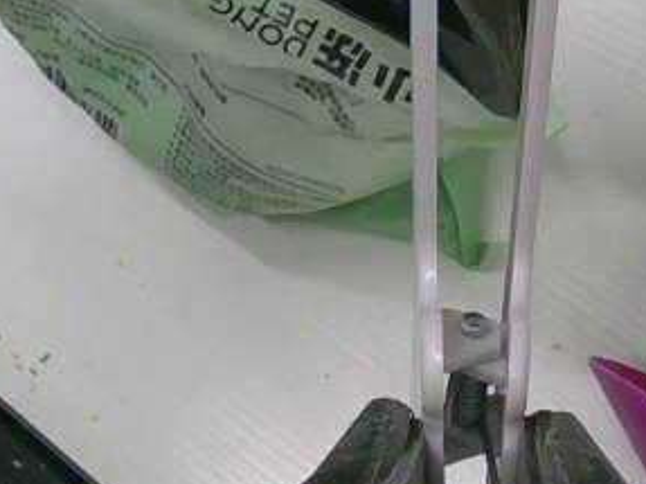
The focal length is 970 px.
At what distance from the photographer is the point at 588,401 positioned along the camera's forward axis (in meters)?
0.364

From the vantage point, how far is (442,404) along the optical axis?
0.134 m

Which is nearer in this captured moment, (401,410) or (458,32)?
(401,410)

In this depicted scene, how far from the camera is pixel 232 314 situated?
1.428 feet

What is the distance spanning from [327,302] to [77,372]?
0.400 ft

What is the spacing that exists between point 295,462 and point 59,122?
0.685 feet

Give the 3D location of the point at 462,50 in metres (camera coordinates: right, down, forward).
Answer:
(0.035, -0.047, 0.240)

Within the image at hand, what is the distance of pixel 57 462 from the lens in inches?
17.74

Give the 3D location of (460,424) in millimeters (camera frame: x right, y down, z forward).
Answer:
(20, 26, 137)

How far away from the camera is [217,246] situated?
44.7 cm

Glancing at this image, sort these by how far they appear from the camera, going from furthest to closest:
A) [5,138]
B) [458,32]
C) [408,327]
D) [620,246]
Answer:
[5,138]
[408,327]
[620,246]
[458,32]

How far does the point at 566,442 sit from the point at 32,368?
0.386m

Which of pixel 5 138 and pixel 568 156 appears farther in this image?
pixel 5 138

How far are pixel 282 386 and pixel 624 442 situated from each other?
14.5cm

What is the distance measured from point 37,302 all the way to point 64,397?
4.8 cm

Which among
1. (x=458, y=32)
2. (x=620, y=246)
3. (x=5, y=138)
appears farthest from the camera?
(x=5, y=138)

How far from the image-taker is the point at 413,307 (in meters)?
0.403

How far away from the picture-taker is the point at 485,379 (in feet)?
0.448

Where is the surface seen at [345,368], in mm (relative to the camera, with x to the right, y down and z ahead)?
(11, 53, 408)

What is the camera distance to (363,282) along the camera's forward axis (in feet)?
1.362

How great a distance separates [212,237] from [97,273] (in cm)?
5.9

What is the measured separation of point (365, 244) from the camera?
0.419 meters
